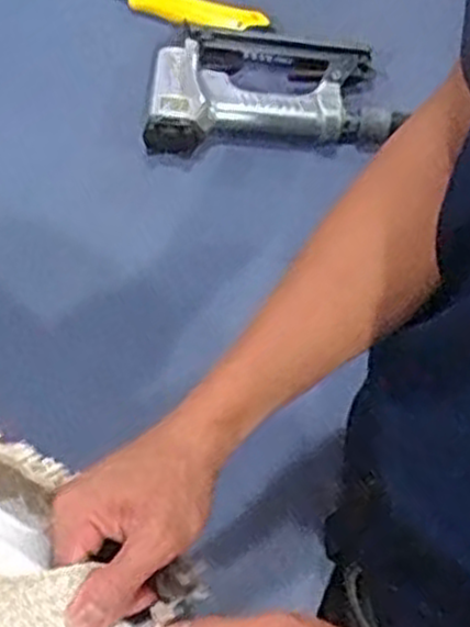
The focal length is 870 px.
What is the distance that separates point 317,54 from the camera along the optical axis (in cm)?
79.0

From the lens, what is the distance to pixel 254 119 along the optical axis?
0.755 metres

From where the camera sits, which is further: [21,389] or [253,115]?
[253,115]

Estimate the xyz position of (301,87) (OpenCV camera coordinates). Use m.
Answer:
(0.059, -0.202, 0.770)

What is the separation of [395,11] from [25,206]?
38.6 centimetres

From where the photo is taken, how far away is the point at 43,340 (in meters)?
0.697

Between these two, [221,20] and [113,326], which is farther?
[221,20]

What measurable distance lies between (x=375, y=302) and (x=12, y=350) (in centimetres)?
33.3

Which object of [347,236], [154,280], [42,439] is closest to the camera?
[347,236]

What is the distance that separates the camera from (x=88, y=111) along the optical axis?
0.772 metres

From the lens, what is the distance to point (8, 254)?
2.381 ft

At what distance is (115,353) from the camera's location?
0.700 m

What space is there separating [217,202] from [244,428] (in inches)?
12.32

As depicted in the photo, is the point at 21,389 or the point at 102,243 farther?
the point at 102,243

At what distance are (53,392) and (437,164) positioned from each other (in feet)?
1.173

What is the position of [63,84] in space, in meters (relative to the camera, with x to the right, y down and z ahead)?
(-0.156, -0.208, 0.778)

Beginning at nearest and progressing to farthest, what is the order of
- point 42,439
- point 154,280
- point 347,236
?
1. point 347,236
2. point 42,439
3. point 154,280

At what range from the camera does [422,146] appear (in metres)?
0.469

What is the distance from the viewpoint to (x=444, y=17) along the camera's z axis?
31.31 inches

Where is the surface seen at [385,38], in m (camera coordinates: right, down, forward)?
(0.140, -0.254, 0.800)

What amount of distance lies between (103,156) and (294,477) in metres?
0.324

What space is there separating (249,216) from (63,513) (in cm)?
36.6

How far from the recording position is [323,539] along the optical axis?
0.660 m
